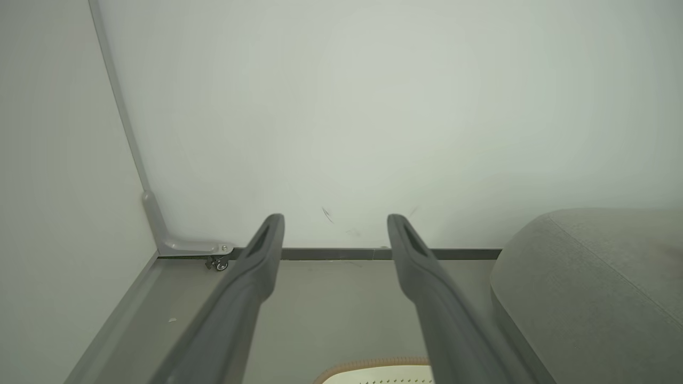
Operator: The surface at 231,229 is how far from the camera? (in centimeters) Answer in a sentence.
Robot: Along the camera's viewing axis, the surface at 231,229 is 82.6 cm out.
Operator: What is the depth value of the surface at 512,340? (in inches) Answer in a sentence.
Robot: From where the picture was taken, the surface at 512,340 is about 24.3 in away.
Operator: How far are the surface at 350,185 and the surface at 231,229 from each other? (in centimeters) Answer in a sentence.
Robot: distance from the surface at 350,185 to the surface at 231,229 is roughly 40.4 cm
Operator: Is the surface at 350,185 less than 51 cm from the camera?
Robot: no
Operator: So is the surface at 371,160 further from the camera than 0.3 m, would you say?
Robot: yes
